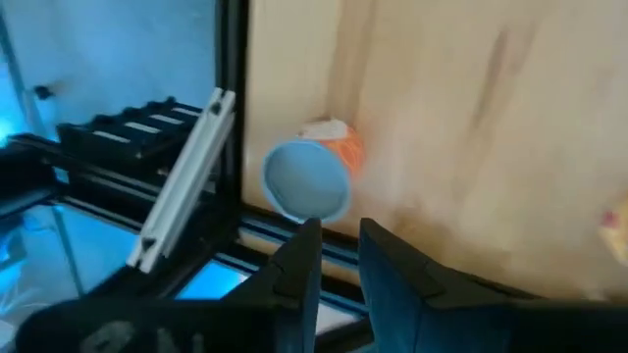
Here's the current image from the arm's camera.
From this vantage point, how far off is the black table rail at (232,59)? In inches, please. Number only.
10.1
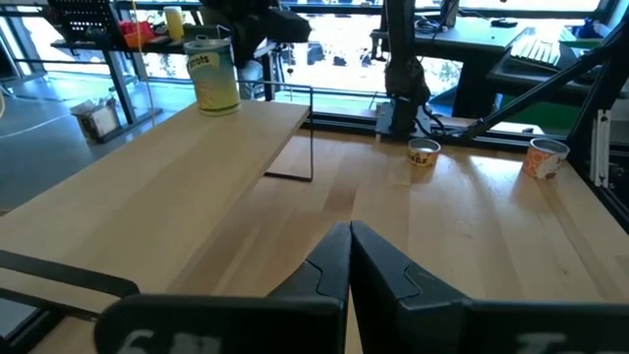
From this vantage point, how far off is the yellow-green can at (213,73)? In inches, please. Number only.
18.1
